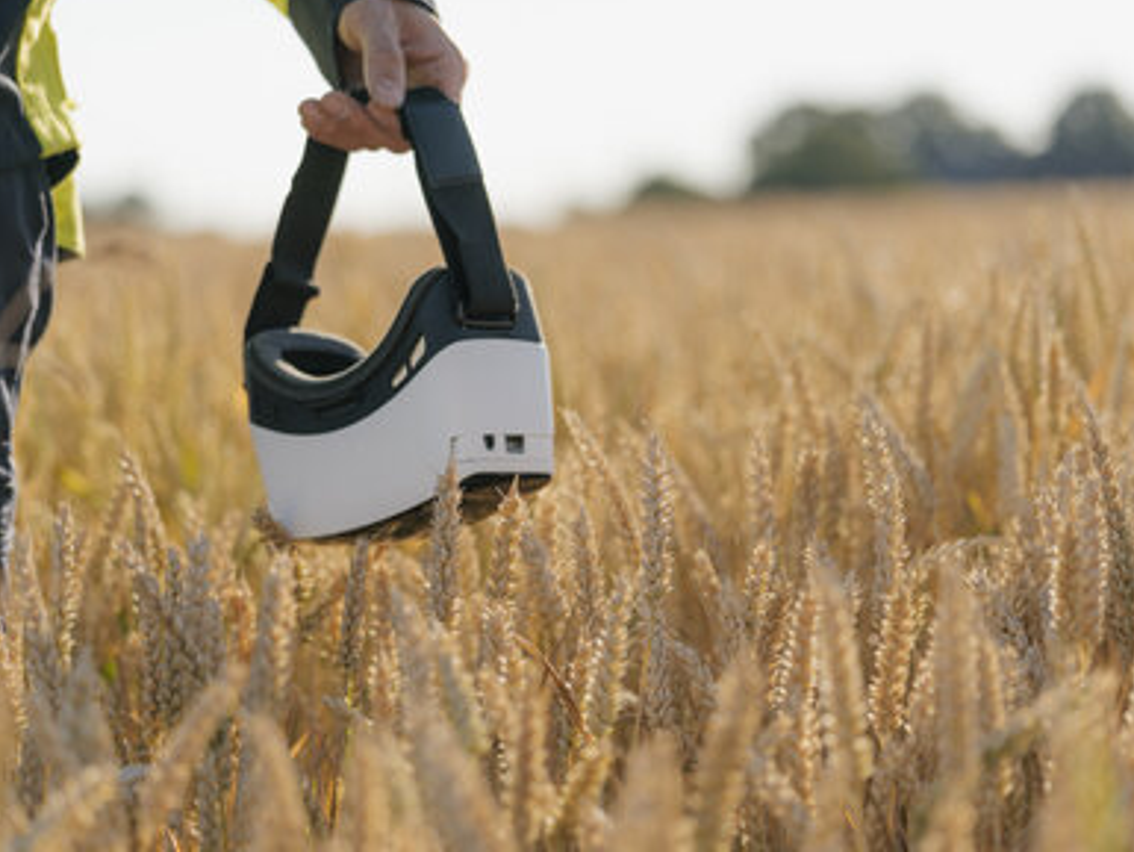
Camera-to-white plastic casing range? It's 121 centimetres away.
the depth at the black handle strap at 443,207? It's about 120 centimetres away.
Checking: how far is the white plastic casing at 416,440 from the black handle strap at 443,207? About 12 centimetres.
What is the Euclidean distance between the spot at 4,243 and the spot at 487,479? They're about 34 centimetres apart.
Could you estimate how far the spot at 487,479 is from the camera? It's about 120 centimetres away.
